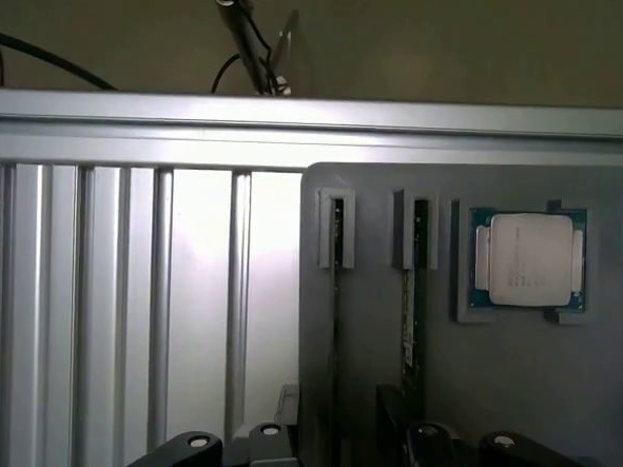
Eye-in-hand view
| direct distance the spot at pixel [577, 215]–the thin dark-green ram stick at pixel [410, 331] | 3.7 inches |
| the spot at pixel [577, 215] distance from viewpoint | 7.6 inches |
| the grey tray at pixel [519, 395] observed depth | 7.9 inches |
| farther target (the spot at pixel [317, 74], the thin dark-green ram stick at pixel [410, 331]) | the spot at pixel [317, 74] |
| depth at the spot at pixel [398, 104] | 8.3 inches |
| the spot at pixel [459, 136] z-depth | 8.4 inches |
